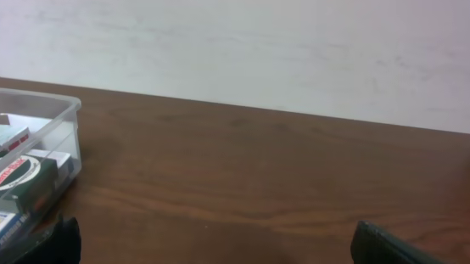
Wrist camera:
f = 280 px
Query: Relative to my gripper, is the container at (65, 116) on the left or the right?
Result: It's left for the container at (65, 116).
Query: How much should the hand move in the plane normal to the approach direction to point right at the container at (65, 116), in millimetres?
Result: You'd move 180mm left and 38mm down.
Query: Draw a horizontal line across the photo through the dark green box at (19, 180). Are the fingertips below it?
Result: Yes.
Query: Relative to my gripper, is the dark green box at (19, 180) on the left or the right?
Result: It's left for the dark green box at (19, 180).
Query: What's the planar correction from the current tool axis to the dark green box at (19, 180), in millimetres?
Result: It's 197mm left and 79mm down.
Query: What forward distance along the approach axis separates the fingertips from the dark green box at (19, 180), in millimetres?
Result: Something like 159mm.
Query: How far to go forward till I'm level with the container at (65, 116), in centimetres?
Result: It's 23.5cm.
